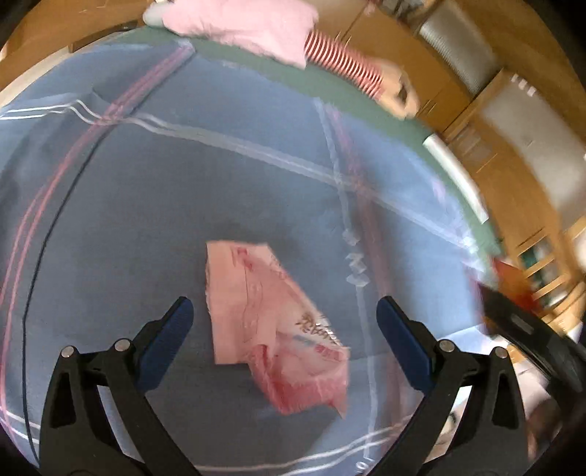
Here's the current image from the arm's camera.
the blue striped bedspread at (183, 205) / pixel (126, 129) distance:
12.8cm.
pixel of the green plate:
Can't see any green plate.
